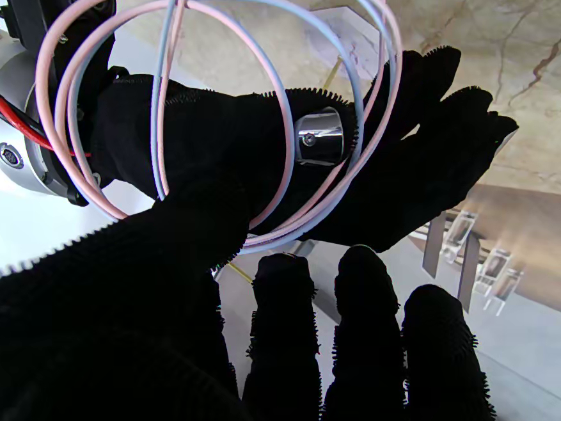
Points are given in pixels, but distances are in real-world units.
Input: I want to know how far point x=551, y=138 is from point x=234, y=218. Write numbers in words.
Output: thirty-seven centimetres
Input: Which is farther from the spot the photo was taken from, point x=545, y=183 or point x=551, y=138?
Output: point x=545, y=183
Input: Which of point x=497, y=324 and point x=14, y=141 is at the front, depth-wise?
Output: point x=14, y=141
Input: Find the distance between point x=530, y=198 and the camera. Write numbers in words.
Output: forty-six centimetres
